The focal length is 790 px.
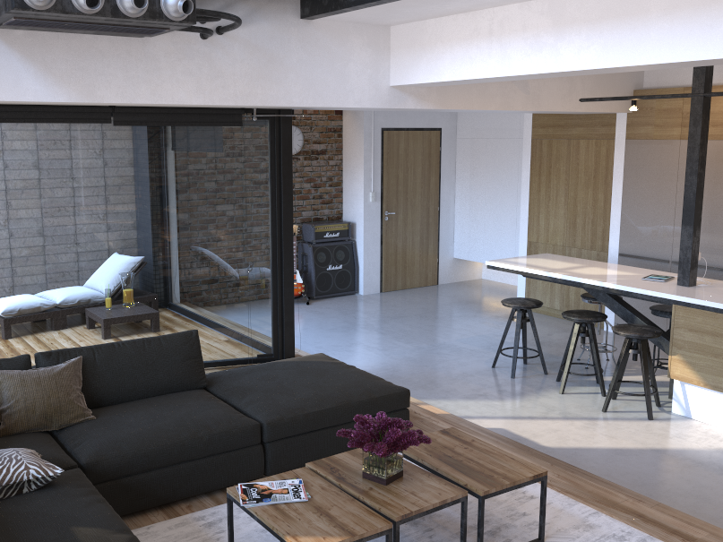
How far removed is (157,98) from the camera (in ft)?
16.8

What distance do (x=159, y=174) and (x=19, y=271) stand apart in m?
1.27

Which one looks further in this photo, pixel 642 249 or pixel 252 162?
pixel 642 249

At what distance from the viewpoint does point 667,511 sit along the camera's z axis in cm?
421

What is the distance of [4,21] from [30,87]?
45 cm

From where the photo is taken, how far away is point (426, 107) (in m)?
6.44

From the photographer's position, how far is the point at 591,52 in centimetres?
466

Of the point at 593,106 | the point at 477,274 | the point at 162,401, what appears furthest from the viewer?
the point at 477,274

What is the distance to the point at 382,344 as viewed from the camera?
788 centimetres

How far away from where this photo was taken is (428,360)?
24.0 ft

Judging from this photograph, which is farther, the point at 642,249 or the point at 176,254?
the point at 642,249

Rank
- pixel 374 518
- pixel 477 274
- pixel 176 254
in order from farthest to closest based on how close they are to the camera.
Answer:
pixel 477 274, pixel 176 254, pixel 374 518

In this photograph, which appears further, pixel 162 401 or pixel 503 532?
pixel 162 401

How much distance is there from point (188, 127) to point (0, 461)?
11.1 ft

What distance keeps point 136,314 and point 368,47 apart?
2727 millimetres

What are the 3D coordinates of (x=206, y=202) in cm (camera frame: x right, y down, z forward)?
(-122, -54, 621)

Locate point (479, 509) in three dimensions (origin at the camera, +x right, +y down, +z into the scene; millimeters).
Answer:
(505, 1020, 3411)

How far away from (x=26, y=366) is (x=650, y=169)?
6.08 m

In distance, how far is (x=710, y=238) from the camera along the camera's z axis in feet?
24.4

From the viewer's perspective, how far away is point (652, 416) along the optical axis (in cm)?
585

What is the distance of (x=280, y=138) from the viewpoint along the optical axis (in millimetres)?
6283

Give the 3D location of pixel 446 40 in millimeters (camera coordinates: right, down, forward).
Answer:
(598, -1622, 5636)

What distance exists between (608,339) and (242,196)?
412cm
